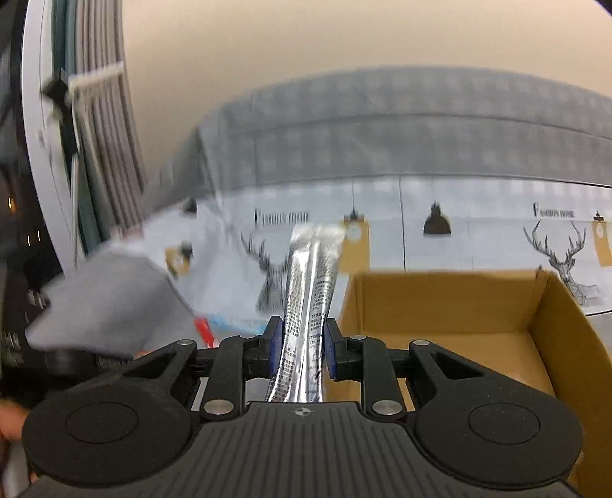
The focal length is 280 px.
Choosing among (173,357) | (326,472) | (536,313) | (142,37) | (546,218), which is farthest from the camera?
(142,37)

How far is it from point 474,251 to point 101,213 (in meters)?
1.026

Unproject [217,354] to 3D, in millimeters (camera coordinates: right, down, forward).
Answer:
(-27, 30, 82)

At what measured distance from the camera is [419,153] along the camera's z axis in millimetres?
532

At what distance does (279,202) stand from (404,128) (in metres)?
0.319

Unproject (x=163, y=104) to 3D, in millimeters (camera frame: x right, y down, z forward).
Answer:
(-495, -533, 811)

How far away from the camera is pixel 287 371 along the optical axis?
10.7 centimetres

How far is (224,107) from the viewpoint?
62.9cm

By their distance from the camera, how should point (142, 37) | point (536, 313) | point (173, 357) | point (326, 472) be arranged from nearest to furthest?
point (326, 472), point (173, 357), point (536, 313), point (142, 37)

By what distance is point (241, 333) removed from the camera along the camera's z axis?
0.474 metres

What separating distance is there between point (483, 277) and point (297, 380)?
0.307 m

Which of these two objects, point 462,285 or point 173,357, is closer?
point 173,357

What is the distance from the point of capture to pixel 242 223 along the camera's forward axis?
2.124 feet

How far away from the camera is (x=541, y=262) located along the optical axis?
0.441m

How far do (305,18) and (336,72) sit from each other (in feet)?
0.867

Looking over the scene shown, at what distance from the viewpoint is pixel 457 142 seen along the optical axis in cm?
50.2

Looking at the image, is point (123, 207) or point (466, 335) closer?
point (466, 335)

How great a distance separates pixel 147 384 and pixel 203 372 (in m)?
0.026

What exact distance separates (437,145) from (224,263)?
1.747 feet

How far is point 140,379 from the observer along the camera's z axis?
61 millimetres

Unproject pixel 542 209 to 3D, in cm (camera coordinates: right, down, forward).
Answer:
(51.4, -10.3, 45.4)

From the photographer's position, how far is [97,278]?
380mm

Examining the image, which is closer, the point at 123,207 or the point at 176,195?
the point at 176,195
